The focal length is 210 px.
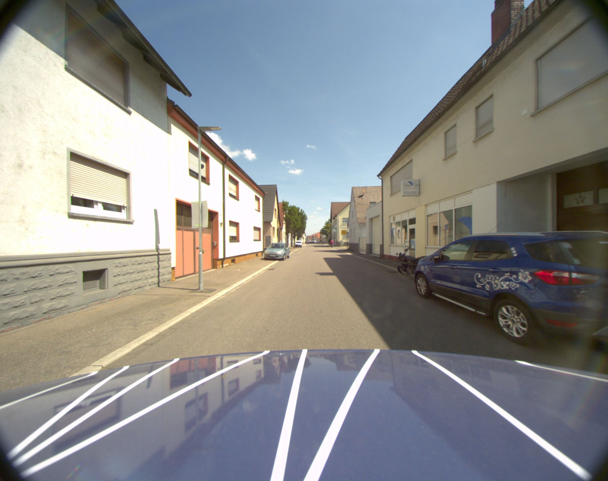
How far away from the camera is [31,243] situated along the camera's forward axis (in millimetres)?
3972

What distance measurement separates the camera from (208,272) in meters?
11.2

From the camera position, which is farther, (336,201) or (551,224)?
(336,201)

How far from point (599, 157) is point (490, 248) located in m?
3.60

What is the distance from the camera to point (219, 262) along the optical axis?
11.8 metres

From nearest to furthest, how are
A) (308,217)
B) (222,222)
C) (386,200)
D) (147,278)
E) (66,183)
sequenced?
1. (66,183)
2. (147,278)
3. (222,222)
4. (386,200)
5. (308,217)

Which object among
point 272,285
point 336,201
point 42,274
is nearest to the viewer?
point 42,274

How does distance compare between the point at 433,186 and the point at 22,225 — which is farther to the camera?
the point at 433,186

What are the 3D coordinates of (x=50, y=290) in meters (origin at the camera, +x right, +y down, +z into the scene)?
(-4.97, 0.93, 4.16)

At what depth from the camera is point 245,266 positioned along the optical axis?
45.7 feet

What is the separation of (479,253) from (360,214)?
2486 cm

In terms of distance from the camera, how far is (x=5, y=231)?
3.66 m

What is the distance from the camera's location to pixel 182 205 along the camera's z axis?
849cm

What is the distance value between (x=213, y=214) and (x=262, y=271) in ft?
13.1

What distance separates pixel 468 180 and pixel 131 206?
37.6 feet

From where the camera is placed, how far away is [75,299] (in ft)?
15.1

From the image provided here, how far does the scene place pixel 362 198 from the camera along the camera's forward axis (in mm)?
29967

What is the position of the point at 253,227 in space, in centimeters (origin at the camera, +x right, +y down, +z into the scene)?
(-445, -130, 1857)

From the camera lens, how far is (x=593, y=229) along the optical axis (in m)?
5.96

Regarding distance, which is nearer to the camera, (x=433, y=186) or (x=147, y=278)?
(x=147, y=278)

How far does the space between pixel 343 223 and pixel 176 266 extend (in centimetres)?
4846

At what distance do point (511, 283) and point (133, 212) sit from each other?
8775 mm

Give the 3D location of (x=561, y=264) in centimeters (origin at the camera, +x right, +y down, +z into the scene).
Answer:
(325, 28, 271)
